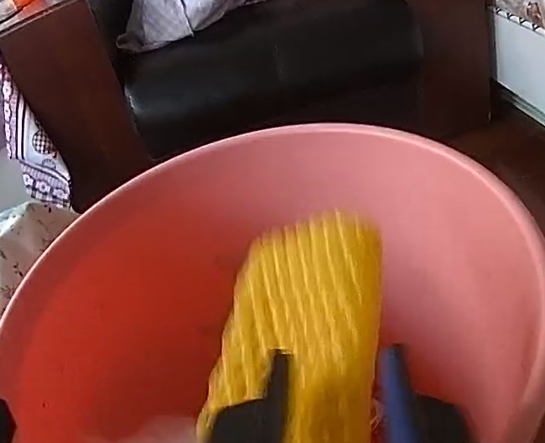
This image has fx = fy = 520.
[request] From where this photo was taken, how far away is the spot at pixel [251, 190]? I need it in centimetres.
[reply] 28.0 centimetres, roughly.
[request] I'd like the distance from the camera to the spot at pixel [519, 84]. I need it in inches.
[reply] 38.3 inches from the camera.
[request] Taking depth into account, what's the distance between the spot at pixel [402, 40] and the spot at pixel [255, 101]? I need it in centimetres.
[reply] Estimated: 30.2 centimetres.
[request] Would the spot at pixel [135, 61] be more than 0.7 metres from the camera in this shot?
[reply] Yes.
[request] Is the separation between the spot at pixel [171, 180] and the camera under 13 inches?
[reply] Yes.
